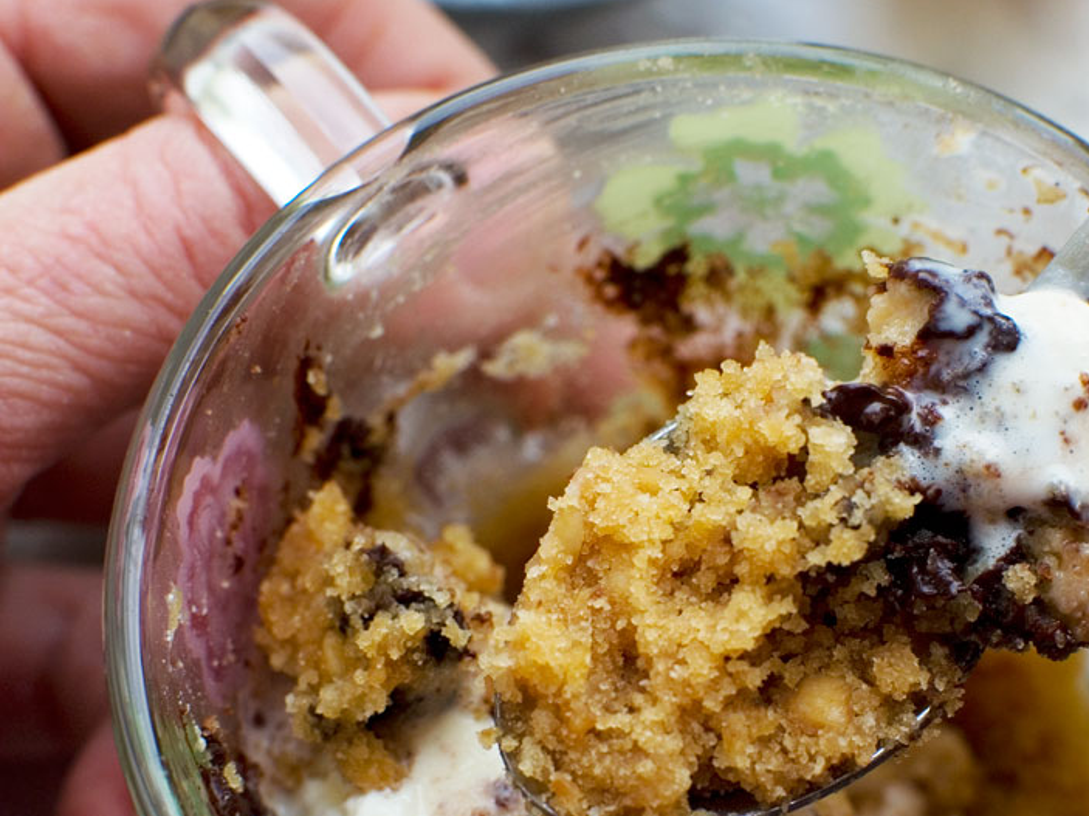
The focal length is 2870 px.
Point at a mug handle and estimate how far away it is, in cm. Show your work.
Location: (270, 96)
Endpoints: (174, 22), (374, 177)
Apparent size = sqrt((374 - 174)**2 + (177 - 22)**2) = 253 px
Real size ~ 1.8 cm
Depth = focal length * real size / apparent size = 2870 * 1.8 / 253 = 20.4 cm
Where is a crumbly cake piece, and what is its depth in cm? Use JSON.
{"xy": [781, 576], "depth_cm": 18.4}
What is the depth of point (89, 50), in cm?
24.7
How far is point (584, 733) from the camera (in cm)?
18.4
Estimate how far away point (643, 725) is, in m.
0.184
